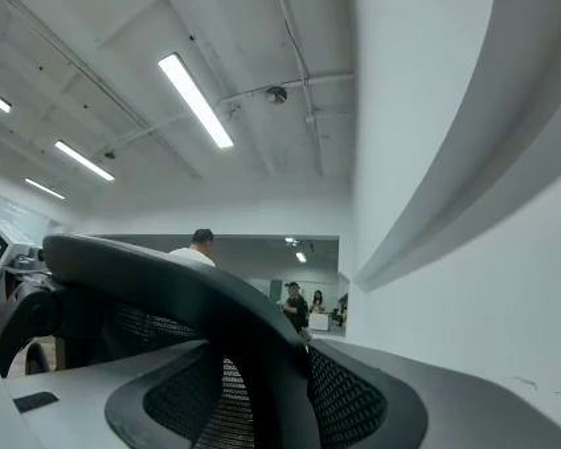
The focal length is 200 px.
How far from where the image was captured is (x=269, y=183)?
11.377ft

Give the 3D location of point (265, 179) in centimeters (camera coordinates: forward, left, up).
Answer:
(352.4, 26.6, 80.7)

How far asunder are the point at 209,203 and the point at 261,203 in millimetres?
1074

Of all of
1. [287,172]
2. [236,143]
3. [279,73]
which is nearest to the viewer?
[279,73]

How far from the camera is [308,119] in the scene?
6.699 feet

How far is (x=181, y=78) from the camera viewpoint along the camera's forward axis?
1473 millimetres

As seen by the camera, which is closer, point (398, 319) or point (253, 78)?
point (398, 319)

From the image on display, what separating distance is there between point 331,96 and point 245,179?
2.182m

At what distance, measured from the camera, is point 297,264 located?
6.365m

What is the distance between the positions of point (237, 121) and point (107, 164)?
12.537 ft

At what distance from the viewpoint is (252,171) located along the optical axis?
3640 millimetres

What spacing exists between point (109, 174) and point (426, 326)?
4.633 metres

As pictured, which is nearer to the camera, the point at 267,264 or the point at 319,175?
the point at 319,175

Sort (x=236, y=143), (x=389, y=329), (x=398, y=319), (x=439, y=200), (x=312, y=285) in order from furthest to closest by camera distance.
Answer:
(x=312, y=285) > (x=236, y=143) > (x=389, y=329) > (x=398, y=319) > (x=439, y=200)

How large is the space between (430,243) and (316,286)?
5.700 meters

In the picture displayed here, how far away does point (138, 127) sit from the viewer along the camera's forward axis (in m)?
2.859

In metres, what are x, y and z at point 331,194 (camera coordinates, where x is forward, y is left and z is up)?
(3.070, -0.793, 0.477)

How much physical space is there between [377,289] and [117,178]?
6.172 metres

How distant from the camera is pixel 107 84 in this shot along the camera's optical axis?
1880 millimetres

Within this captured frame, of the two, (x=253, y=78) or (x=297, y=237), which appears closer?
(x=253, y=78)

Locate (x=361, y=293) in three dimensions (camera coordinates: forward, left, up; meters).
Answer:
(2.288, -1.012, -0.832)

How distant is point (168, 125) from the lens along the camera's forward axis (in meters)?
2.678

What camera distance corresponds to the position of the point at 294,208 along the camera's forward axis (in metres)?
3.154
